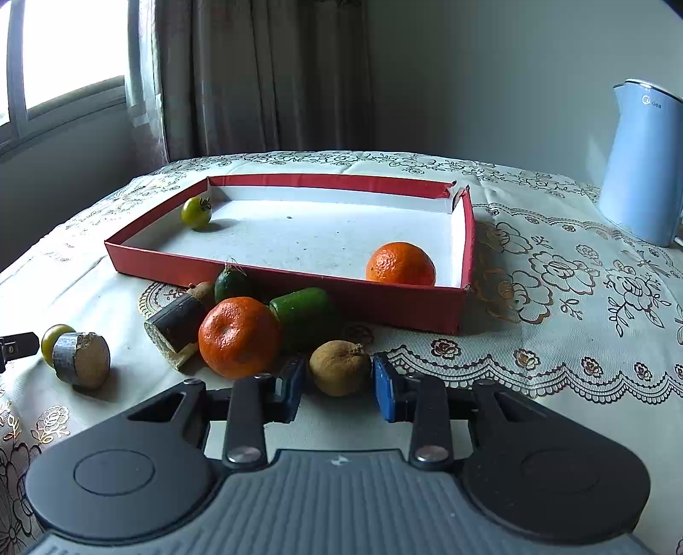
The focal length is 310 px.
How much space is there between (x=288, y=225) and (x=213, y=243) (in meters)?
0.076

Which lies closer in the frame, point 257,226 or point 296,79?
point 257,226

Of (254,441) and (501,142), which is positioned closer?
(254,441)

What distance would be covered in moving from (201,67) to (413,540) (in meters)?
0.884

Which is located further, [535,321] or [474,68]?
[474,68]

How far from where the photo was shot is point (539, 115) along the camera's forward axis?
0.753m

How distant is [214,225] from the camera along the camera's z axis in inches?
12.70

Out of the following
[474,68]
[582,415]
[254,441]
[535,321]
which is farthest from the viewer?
[474,68]

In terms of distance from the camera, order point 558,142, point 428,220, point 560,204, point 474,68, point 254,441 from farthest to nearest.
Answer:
point 474,68 → point 558,142 → point 560,204 → point 428,220 → point 254,441

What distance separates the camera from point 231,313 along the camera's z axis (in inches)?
6.12

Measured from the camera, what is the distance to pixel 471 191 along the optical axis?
0.389 metres

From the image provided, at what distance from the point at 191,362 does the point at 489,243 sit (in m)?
0.264

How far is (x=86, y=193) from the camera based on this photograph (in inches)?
26.49

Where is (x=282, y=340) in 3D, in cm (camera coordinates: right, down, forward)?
(-2.9, 3.0, 16.5)

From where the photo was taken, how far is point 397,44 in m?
0.945

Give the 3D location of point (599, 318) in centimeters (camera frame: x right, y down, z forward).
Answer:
(20.0, 2.7, 18.4)

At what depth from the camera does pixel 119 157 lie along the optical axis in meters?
0.710

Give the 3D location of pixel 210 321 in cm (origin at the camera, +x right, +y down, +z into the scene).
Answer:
(-6.7, 1.9, 15.7)

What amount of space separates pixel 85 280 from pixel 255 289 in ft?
0.733

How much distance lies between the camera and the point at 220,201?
38.6cm

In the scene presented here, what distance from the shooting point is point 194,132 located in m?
0.709

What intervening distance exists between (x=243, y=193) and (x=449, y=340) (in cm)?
30.6

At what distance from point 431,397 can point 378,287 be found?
0.098 metres
